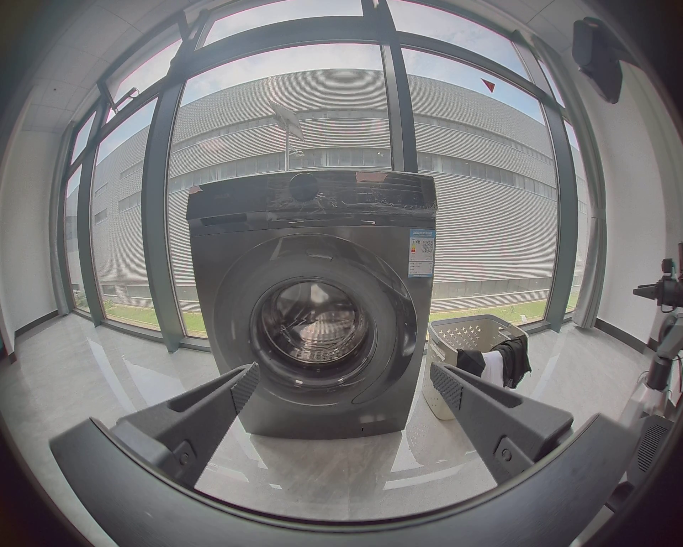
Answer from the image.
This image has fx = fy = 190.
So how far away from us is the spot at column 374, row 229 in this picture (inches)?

15.0

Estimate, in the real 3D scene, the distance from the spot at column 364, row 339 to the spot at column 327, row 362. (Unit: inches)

6.0

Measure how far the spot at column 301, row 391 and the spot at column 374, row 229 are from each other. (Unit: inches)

18.4

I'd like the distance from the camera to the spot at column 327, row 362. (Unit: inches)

20.4

